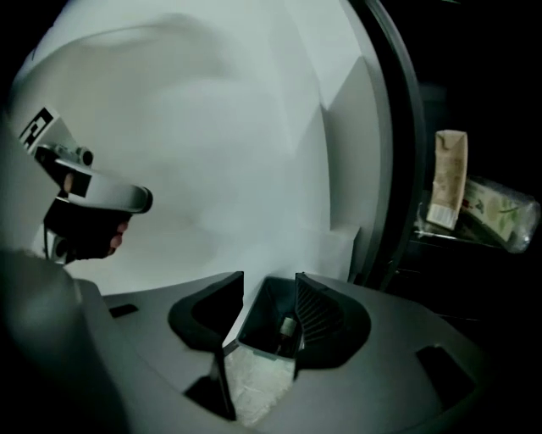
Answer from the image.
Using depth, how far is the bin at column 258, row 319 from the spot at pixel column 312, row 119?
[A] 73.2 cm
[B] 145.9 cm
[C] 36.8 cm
[A] 73.2 cm
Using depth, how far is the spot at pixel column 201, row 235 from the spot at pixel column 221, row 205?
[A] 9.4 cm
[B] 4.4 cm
[A] 9.4 cm
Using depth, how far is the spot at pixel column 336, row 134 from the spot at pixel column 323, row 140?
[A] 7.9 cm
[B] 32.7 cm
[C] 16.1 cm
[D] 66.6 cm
[A] 7.9 cm
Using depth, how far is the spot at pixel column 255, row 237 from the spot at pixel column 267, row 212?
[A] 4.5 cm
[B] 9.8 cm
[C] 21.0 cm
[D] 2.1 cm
[B] 9.8 cm
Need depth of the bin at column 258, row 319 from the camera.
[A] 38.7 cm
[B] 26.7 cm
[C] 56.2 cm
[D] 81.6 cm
[A] 38.7 cm
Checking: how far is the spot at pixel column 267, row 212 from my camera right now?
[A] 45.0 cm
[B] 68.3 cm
[A] 45.0 cm
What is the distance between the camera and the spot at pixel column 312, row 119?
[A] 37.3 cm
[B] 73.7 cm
[A] 37.3 cm
